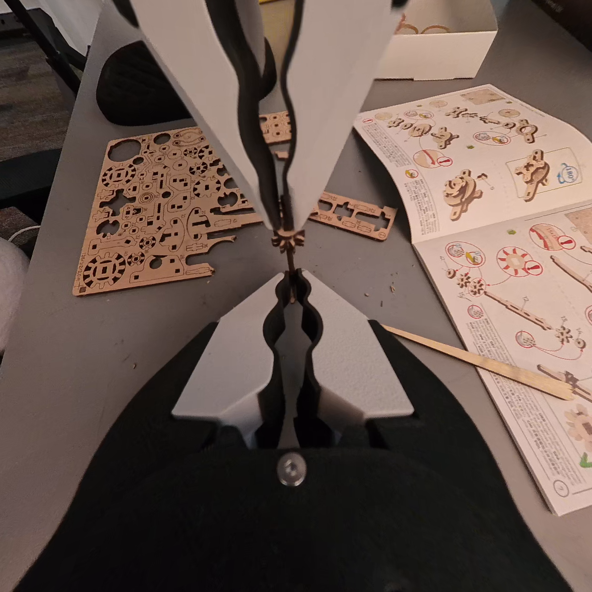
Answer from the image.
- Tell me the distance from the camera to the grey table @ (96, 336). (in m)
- 0.164 m.
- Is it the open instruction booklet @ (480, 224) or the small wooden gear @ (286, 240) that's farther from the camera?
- The open instruction booklet.
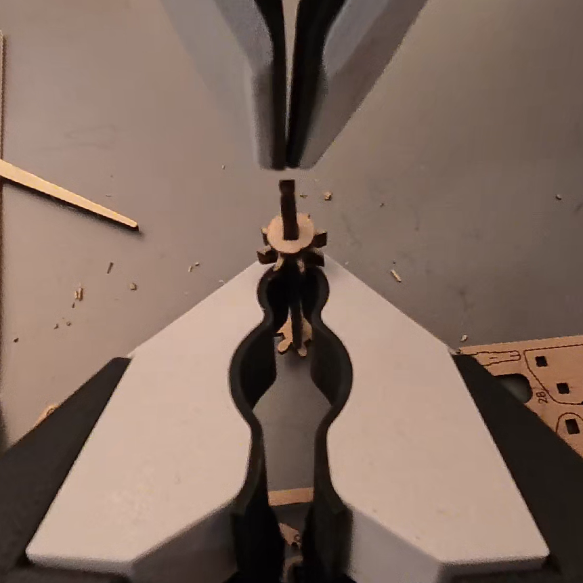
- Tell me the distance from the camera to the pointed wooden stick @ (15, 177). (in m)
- 0.194 m.
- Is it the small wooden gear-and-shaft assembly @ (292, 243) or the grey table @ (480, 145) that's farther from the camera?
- The grey table.
